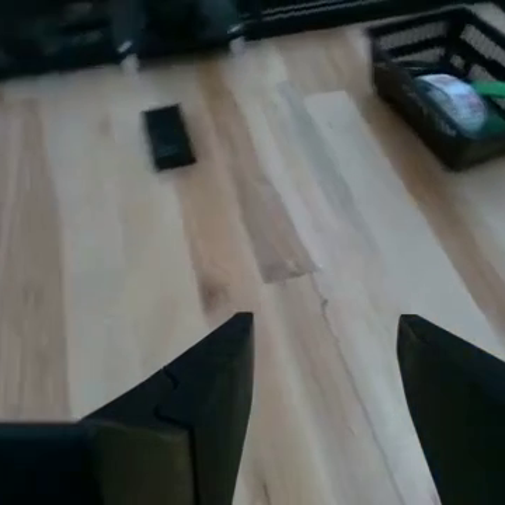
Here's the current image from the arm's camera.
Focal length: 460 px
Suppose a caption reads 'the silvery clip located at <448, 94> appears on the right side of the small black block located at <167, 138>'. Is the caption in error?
no
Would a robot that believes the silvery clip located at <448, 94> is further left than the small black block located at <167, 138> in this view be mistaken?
yes
